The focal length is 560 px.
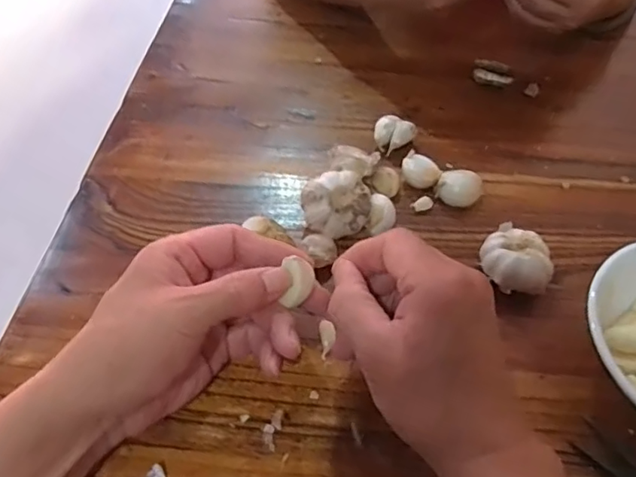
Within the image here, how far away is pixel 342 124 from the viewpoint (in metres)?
0.504

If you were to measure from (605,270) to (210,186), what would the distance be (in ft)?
0.967

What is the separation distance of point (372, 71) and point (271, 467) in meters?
0.396

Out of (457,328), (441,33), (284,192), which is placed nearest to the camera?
(457,328)

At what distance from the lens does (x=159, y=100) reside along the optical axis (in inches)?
20.65

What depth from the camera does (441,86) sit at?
54.9 cm

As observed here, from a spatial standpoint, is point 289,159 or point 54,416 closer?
point 54,416

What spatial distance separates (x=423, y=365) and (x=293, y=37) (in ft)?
1.397

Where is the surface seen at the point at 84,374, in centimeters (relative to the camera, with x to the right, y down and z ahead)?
(-11.6, 6.8, 28.0)

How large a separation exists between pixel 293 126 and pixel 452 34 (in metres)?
0.230

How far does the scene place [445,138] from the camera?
0.501 m

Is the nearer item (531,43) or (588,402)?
(588,402)

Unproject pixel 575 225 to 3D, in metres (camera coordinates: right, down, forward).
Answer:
(0.202, -0.010, 0.440)

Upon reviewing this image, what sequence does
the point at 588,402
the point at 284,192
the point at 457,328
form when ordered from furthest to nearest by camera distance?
the point at 284,192
the point at 588,402
the point at 457,328

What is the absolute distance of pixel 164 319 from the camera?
0.292m

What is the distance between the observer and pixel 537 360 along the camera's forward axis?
0.373 m

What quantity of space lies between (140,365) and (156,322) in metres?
0.023

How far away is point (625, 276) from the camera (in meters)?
0.366

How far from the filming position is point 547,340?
38.3 centimetres

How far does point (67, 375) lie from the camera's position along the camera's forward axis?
0.281 meters

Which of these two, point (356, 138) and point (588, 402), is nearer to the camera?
point (588, 402)

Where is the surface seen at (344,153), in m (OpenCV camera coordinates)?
(0.021, -0.069, 0.454)

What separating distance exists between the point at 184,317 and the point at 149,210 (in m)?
0.166
